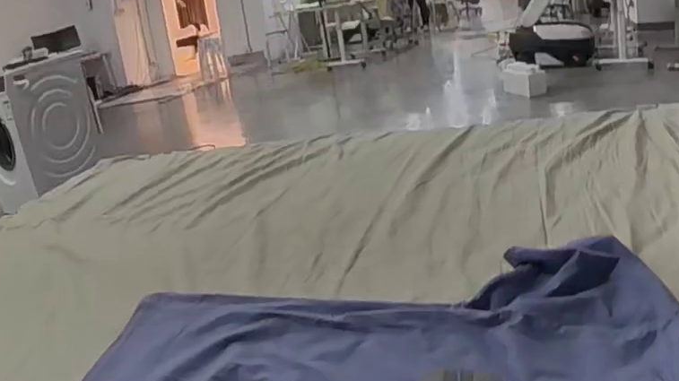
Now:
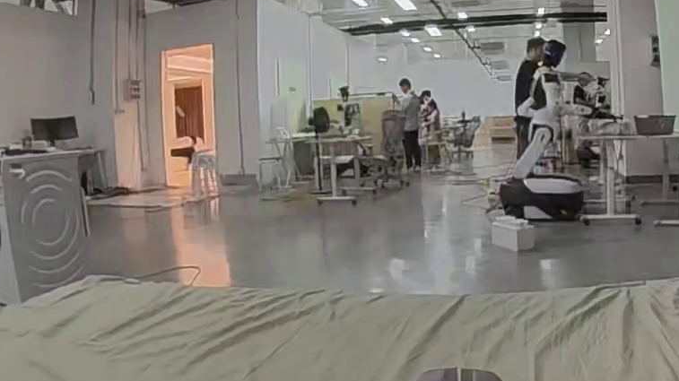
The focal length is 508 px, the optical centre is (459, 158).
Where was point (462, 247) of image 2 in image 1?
[476, 98]
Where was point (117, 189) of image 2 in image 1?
[126, 88]
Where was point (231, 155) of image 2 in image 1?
[237, 35]
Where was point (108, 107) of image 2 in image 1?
[107, 9]
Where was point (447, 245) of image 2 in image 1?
[460, 96]
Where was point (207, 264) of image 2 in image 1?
[222, 141]
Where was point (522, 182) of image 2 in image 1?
[531, 29]
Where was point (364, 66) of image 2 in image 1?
out of view
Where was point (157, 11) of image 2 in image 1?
out of view
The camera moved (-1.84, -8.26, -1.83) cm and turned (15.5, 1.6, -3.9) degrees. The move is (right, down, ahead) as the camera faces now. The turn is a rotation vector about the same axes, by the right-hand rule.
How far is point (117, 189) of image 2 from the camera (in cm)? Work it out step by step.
Same point in image 1: (126, 88)
Lens distortion: too large to triangulate
Depth by eye: about 647.0 cm
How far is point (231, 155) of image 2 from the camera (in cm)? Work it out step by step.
Same point in image 1: (237, 35)
Lens distortion: too large to triangulate
Depth by eye: about 712.4 cm
